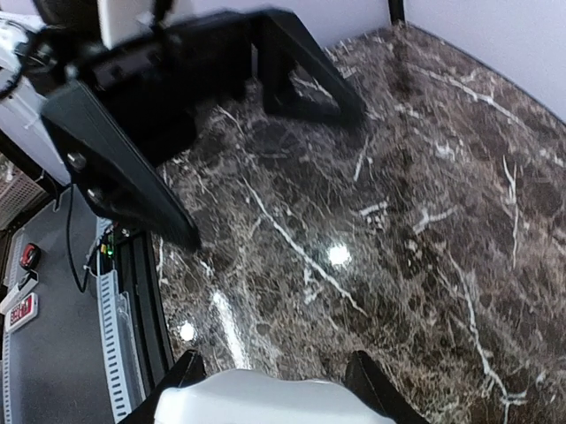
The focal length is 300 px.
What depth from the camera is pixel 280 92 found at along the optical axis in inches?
6.61

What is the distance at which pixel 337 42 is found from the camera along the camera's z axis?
62.9cm

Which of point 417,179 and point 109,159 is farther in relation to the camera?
point 417,179

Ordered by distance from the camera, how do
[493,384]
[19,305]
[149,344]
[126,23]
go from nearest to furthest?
[126,23], [493,384], [149,344], [19,305]

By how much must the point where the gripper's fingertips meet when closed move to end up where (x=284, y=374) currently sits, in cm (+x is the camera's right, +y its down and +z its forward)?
(1.0, 12.5, 20.7)

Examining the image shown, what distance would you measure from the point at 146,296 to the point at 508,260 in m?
0.49

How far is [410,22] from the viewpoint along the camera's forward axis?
0.63 m

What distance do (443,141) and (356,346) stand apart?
0.31m

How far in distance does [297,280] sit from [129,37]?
12.07 inches

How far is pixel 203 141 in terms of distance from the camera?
0.56m

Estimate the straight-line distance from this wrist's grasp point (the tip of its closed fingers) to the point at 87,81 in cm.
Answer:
14.0

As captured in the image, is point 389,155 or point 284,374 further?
point 389,155

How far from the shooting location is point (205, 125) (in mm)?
593

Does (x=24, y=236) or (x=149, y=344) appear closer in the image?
(x=149, y=344)

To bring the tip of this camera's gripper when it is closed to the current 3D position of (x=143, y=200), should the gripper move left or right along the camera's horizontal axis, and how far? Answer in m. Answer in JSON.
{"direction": "left", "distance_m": 0.041}

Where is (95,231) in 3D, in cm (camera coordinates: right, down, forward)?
(-35.7, 3.8, 53.1)

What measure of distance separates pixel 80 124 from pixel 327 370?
1.014 feet

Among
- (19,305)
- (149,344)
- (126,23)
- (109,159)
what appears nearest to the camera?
(109,159)

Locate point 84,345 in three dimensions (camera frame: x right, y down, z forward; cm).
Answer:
(-31.0, 21.7, 39.4)

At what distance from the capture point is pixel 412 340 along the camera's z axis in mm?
278

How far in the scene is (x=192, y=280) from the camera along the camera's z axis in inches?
15.90

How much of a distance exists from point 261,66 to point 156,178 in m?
0.11

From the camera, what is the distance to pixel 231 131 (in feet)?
1.82

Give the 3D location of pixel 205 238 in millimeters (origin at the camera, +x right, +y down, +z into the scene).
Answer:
(-101, 37, 435)

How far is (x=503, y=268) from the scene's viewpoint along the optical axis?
0.908ft

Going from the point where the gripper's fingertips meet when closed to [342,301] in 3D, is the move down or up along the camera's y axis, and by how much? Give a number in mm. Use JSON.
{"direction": "down", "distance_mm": 48}

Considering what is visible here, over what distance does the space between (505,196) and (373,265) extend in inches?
8.09
